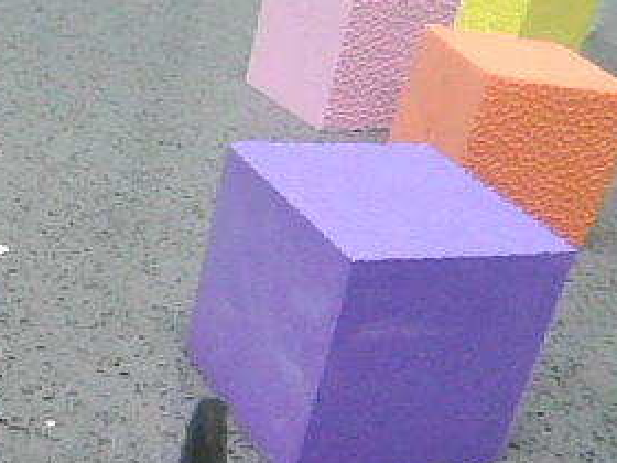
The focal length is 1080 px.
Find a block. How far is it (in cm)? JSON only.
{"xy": [380, 292], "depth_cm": 22.2}
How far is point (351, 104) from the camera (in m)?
0.472
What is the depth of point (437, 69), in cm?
39.7
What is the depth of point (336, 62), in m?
0.458
